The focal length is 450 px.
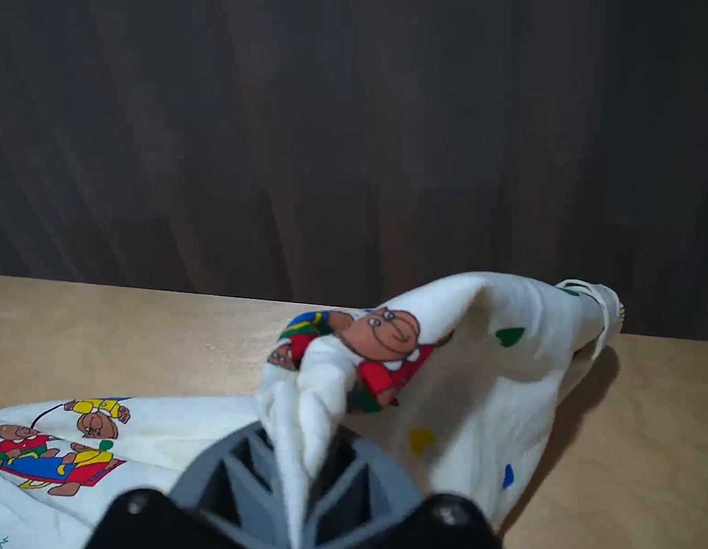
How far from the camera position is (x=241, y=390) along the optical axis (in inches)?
9.63

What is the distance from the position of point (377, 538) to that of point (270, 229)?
2.927 feet

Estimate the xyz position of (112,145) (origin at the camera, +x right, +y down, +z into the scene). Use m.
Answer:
(-0.498, -0.275, 0.860)

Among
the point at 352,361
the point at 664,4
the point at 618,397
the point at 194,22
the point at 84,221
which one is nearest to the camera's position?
the point at 352,361

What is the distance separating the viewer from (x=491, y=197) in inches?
30.69

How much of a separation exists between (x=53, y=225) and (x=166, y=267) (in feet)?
1.069

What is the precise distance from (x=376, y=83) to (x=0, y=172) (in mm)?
935

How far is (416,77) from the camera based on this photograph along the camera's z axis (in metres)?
0.676

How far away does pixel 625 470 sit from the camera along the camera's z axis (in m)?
0.194

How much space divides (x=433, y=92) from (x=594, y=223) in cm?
35.5

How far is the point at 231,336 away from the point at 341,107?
55.7 centimetres

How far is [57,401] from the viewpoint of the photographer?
0.227 meters

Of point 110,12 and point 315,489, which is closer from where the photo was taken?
point 315,489

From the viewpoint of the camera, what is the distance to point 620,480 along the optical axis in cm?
19.1

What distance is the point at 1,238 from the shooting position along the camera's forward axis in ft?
3.602

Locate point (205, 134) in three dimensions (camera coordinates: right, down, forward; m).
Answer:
(-0.278, -0.269, 0.814)

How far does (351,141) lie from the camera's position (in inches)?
30.24

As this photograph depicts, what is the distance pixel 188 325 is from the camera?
288 mm

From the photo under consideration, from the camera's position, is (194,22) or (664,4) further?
(194,22)

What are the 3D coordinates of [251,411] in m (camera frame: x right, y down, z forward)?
(-0.050, 0.070, 0.216)

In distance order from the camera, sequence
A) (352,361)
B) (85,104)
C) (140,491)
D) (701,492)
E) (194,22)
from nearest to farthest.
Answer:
(140,491) < (352,361) < (701,492) < (194,22) < (85,104)

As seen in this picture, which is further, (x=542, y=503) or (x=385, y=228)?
(x=385, y=228)

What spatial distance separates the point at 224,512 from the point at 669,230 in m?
0.875
